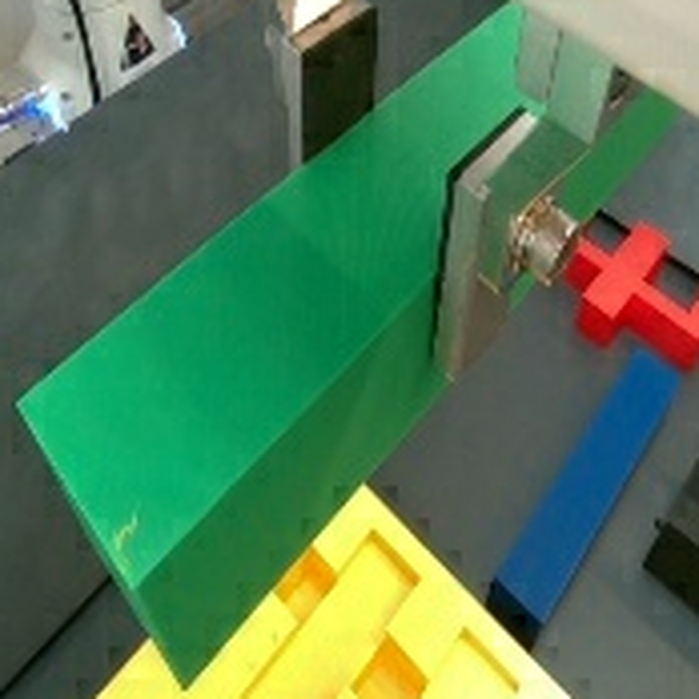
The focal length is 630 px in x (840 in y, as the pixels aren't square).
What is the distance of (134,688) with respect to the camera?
0.344 m

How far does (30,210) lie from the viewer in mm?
415

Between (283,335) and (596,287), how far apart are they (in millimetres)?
463

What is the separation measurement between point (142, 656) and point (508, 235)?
0.316 metres

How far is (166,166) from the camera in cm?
46.5

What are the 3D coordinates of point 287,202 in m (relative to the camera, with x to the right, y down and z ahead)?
(-0.015, -0.026, 0.150)

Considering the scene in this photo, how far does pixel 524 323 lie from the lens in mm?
555

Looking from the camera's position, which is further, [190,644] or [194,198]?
[194,198]

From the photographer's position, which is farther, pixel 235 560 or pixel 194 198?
pixel 194 198

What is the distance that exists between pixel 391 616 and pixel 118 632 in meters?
0.187

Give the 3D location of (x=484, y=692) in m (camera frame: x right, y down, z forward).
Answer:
(0.077, 0.147, 0.350)

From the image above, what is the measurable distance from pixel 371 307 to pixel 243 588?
0.052 metres

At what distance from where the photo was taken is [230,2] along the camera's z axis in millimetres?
943

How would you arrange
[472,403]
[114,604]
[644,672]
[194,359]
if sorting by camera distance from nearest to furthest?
[194,359] → [644,672] → [114,604] → [472,403]

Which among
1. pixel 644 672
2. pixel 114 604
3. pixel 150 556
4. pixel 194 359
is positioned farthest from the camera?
pixel 114 604

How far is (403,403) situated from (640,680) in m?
0.334

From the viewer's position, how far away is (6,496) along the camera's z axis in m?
0.398

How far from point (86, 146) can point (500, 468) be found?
1.131ft

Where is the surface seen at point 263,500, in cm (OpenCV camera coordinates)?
(-1.7, 2.2, 12.2)

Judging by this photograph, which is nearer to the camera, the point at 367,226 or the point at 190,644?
the point at 190,644

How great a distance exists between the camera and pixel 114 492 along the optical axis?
0.112 meters

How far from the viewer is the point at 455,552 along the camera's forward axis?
17.48 inches

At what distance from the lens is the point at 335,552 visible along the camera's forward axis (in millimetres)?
386
